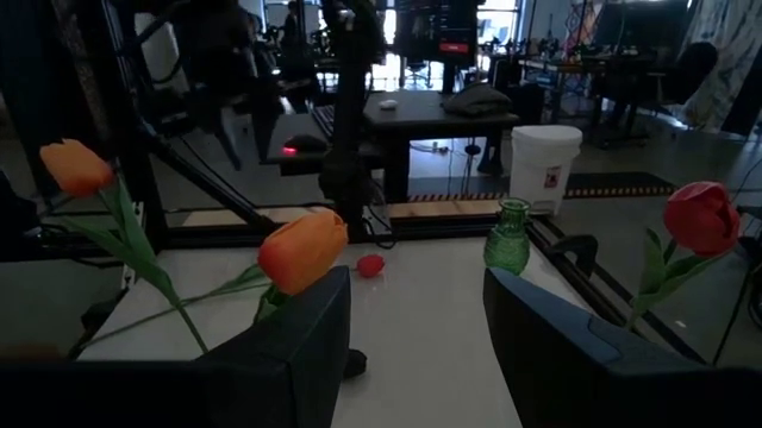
- In the frame, are the gripper jaws left or right of the orange tulip seen at (80,171)?
- Right.
- Which way should the gripper move sideways to get away from the red flower seen at (699,213), left or right?
- Left.
- If the gripper moves 400 mm straight forward, do its fingertips undershoot the position level with the orange tulip seen at (80,171)? Answer yes or no.
- No.
